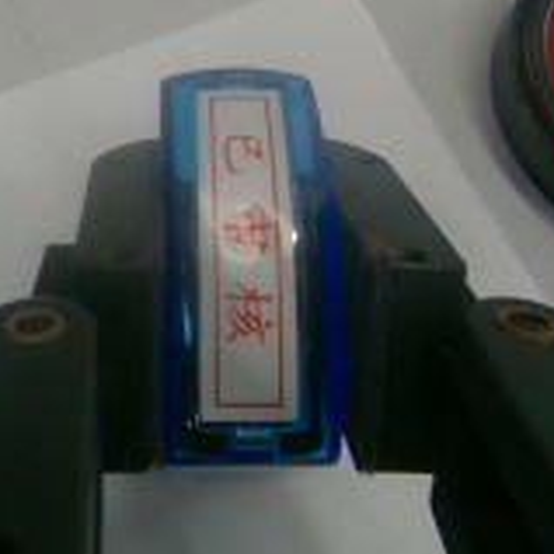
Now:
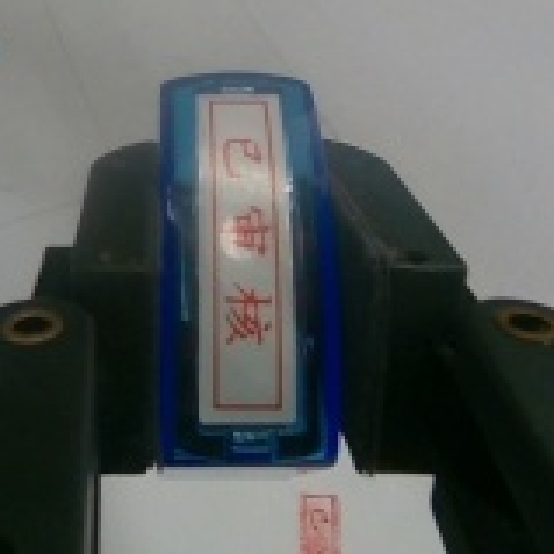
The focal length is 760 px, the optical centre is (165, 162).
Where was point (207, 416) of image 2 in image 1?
moved
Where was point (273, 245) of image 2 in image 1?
moved
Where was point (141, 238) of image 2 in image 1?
on the gripper
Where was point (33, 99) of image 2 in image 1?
out of view
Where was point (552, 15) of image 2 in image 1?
out of view
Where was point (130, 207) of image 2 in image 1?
on the gripper
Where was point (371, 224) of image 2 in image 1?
on the gripper
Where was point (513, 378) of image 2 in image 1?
on the gripper
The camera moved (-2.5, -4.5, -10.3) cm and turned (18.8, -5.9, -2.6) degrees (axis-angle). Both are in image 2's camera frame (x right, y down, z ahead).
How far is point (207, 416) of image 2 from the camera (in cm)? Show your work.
In image 1: it moved, so can't triangulate
Estimated depth ≈ 8.4 cm
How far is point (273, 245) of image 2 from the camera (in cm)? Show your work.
In image 1: it moved, so can't triangulate
Estimated depth ≈ 8.8 cm
